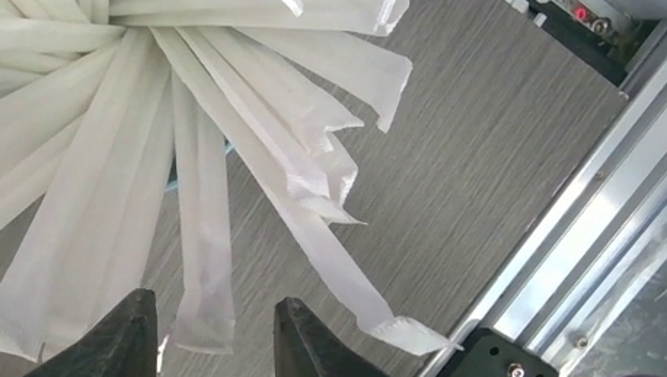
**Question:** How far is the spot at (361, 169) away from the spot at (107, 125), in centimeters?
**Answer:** Just about 21.7 cm.

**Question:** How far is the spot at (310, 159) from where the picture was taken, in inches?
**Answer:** Close to 6.3 in.

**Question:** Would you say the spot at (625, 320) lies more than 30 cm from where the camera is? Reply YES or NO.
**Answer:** YES

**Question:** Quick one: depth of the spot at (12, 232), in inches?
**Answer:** 13.3 in from the camera.

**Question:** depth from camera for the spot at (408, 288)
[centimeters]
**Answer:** Roughly 40.6 cm.

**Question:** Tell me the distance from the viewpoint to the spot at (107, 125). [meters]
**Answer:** Roughly 0.177 m.

